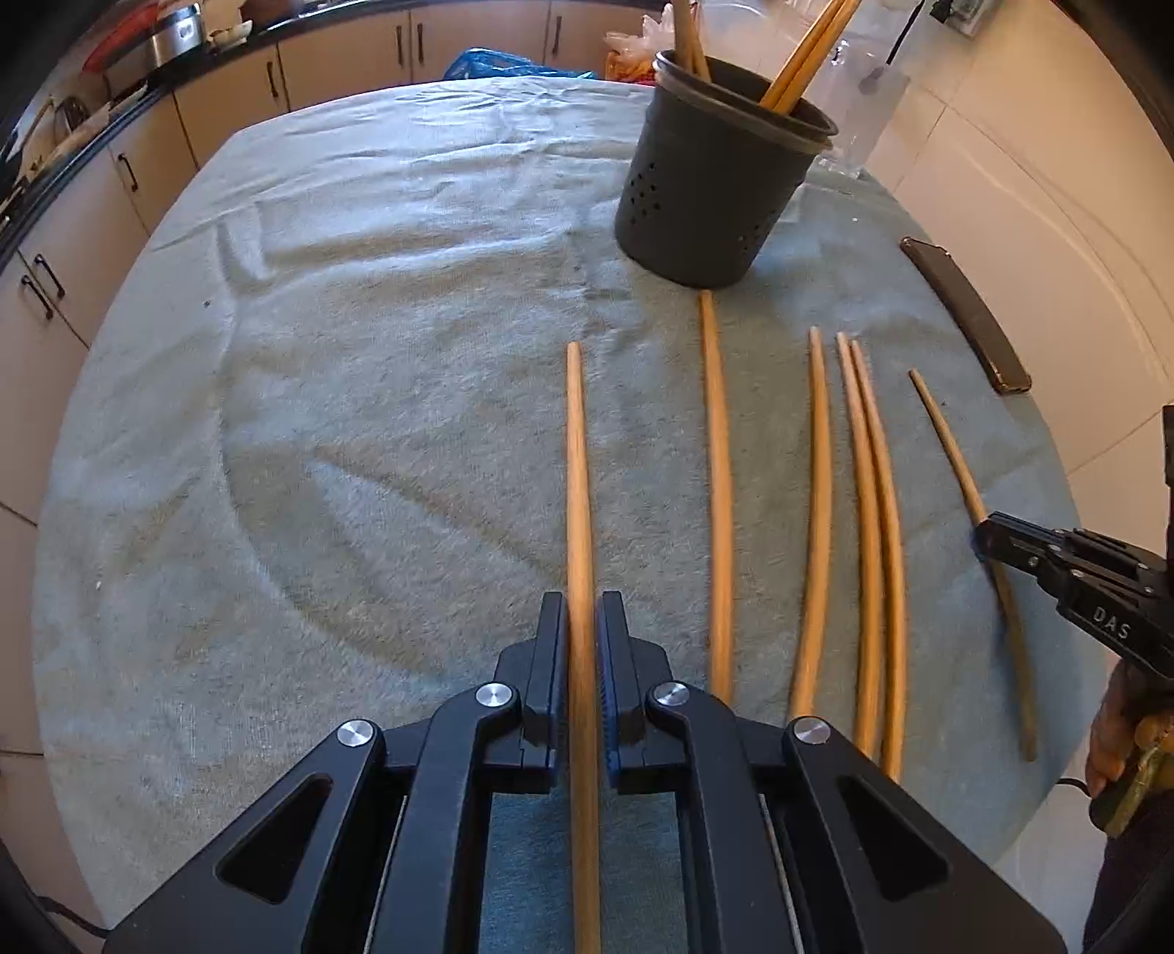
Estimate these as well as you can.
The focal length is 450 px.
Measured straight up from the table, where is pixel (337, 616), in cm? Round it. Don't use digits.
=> zero centimetres
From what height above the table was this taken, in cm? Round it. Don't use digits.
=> fourteen centimetres
